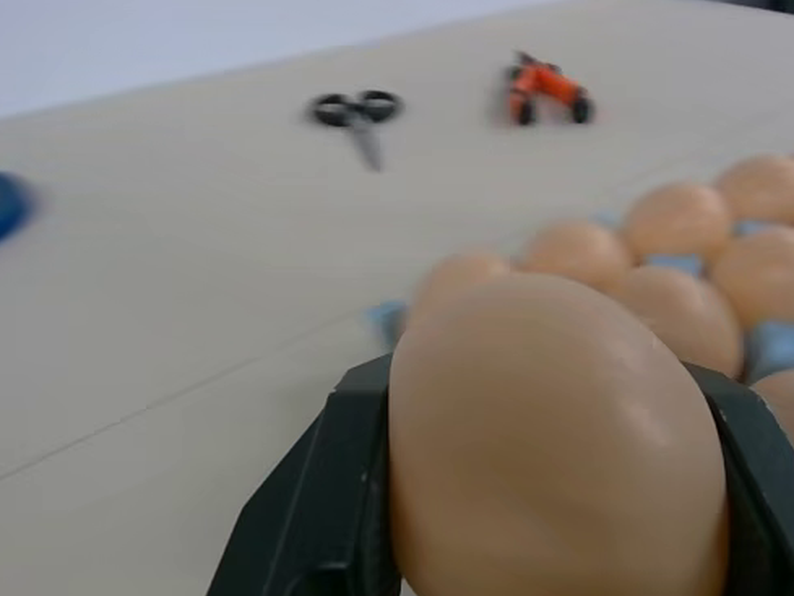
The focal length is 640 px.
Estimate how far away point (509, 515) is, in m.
0.063
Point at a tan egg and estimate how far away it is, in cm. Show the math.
Position in the image: (557, 473)
Opposite edges: (390, 484), (723, 484)
Size in pixels = 723 - 390 = 333 px
Real size ~ 3.5 cm
Distance = focal length * real size / size in pixels = 640 * 3.5 / 333 = 6.7 cm
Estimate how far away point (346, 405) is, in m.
0.073
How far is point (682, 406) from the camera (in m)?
0.069
